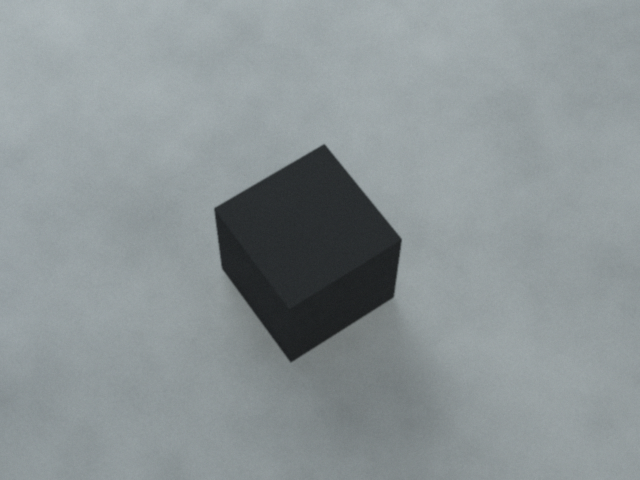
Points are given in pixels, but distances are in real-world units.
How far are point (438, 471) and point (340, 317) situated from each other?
6.5 centimetres

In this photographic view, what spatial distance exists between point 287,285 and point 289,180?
4.1 cm

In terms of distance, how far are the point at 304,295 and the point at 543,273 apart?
4.23 inches

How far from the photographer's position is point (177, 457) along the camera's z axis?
46.2 centimetres

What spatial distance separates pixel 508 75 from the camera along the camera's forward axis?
21.26 inches

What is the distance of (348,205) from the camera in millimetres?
456

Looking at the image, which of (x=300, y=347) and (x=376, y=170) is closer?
(x=300, y=347)

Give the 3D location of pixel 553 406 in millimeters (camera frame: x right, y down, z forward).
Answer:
(85, 60, 472)

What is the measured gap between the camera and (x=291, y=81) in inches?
21.17

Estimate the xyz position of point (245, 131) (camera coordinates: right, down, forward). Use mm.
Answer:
(-30, -44, 526)

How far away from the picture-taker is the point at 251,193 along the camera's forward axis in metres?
0.46

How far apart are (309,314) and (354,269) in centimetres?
2.3

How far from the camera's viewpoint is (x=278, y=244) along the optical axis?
0.45 meters

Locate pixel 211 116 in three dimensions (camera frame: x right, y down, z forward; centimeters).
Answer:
(-4.4, -5.0, 52.9)

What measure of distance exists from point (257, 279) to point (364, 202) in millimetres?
46

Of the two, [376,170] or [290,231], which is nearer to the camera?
[290,231]

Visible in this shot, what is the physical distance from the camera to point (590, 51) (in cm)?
54.6

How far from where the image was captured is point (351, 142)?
0.52m

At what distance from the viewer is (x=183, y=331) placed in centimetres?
48.5

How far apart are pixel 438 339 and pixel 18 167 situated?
180mm
